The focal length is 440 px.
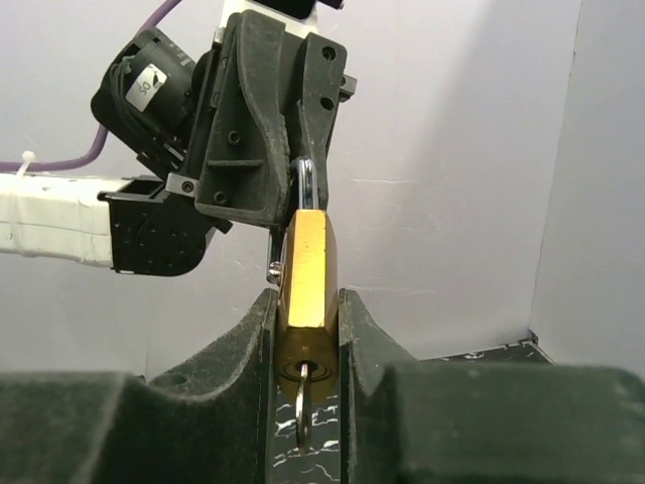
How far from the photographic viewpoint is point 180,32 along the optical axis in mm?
571

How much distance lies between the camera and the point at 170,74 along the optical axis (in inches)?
10.26

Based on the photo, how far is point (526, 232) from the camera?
789 mm

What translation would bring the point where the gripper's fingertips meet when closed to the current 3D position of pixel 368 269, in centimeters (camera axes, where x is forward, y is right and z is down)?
(60.8, 8.4, 2.9)

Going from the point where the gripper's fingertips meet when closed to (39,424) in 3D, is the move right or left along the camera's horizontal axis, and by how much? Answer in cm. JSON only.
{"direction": "left", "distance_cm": 1.7}

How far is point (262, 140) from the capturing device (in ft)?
0.61

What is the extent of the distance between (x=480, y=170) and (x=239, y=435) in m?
0.73

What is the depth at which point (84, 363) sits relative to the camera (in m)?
0.73

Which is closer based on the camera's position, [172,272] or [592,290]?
[172,272]

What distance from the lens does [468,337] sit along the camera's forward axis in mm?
847

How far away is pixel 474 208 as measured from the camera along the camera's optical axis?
0.75 m

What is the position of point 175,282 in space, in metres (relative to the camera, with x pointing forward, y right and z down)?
(0.704, -0.234, 0.065)

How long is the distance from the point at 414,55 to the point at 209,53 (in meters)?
0.48

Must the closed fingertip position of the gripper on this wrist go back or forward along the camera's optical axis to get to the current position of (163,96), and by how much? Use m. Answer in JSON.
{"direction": "forward", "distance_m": 0.113}

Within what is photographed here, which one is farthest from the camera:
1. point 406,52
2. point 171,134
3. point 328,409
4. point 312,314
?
point 328,409

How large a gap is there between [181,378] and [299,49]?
0.19 metres

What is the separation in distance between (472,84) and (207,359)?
0.69 metres

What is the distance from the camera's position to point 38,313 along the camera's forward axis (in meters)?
0.68

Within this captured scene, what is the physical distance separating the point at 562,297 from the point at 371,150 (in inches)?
17.32

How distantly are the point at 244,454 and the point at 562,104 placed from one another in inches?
31.83

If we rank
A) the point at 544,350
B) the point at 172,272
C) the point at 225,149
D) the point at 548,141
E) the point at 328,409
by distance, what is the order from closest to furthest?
the point at 225,149 → the point at 172,272 → the point at 328,409 → the point at 548,141 → the point at 544,350

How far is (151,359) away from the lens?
749 millimetres

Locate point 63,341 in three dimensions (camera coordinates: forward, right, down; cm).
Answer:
(70.7, -41.5, 16.0)

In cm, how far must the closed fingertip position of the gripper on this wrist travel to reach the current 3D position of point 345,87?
13.9

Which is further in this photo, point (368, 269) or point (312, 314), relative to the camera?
point (368, 269)

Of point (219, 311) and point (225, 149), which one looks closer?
point (225, 149)

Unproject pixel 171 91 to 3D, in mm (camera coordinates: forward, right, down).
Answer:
(262, -89, -89)
